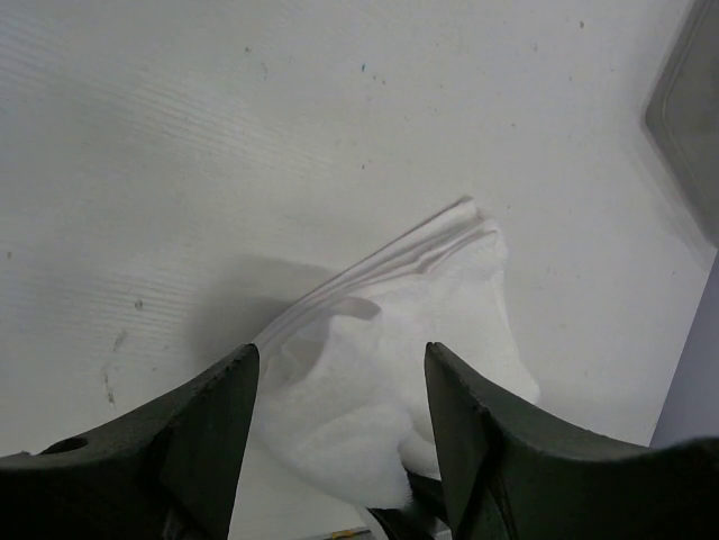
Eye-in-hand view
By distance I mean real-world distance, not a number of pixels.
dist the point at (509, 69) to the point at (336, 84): 17cm
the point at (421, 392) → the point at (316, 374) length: 11cm
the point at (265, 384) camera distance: 26cm
